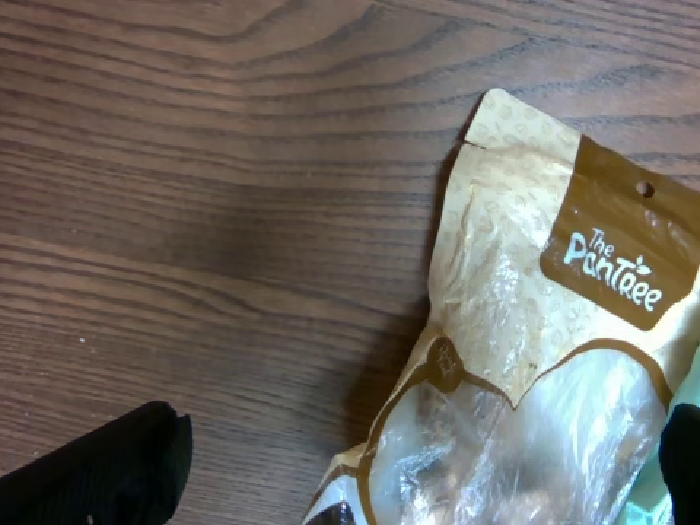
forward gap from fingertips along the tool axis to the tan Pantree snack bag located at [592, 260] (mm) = 94
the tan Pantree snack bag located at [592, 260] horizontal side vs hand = right
